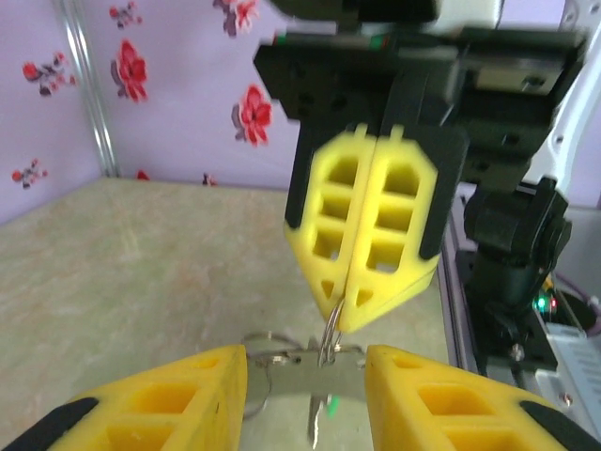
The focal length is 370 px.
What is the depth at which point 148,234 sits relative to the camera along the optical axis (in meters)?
0.58

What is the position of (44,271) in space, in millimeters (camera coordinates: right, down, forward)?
(-348, 62, 497)

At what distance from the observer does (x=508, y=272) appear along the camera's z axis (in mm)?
366

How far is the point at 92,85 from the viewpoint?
2.549 ft

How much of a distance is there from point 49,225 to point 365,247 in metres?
0.67

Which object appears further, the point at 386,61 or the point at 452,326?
the point at 452,326

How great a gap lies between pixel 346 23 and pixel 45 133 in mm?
781

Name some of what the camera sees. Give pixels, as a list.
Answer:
- keyring (328, 341)
- tiny bright-green key (331, 407)

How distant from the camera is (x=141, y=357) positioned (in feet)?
1.18

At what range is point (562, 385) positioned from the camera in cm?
32.3

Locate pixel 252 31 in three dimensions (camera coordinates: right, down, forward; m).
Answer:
(-0.088, -0.351, 0.666)

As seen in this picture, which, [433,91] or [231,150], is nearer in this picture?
[433,91]

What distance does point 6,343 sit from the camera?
379 mm

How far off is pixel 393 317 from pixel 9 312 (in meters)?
0.44

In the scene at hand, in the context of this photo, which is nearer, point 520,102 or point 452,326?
point 520,102

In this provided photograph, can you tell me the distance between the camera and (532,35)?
0.10m

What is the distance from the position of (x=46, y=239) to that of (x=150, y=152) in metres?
0.32

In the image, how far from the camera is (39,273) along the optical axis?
0.49 meters
